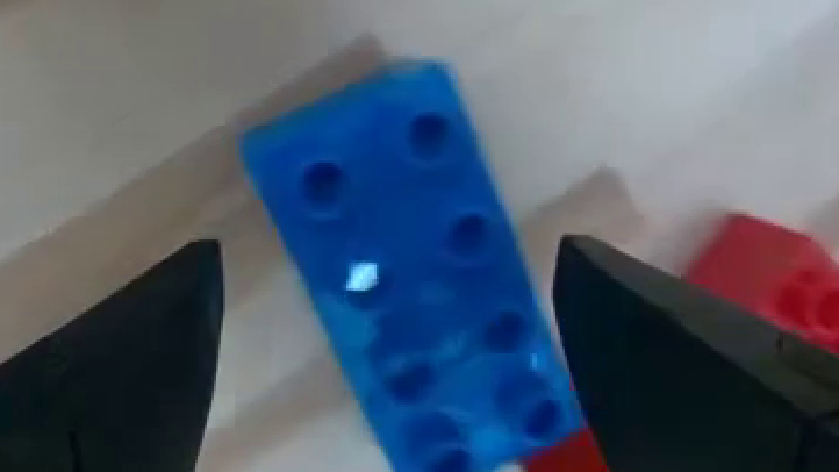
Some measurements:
Q: What movement along the gripper's own three axes takes its tips to the red block near 798,303, in cm? Reply in plain English.
A: Measured from the fingertips in the gripper frame, the red block near 798,303 lies 6.9 centimeters to the right, 1.2 centimeters down and 1.0 centimeters forward.
Q: Move the end effector until it points at the blue block near 421,303 — how far in each direction, sideways and vertical, in cm? Reply in plain English.
A: Aligning the claw with the blue block near 421,303 in the gripper's own frame takes 0.4 centimeters to the right and 0.5 centimeters down.
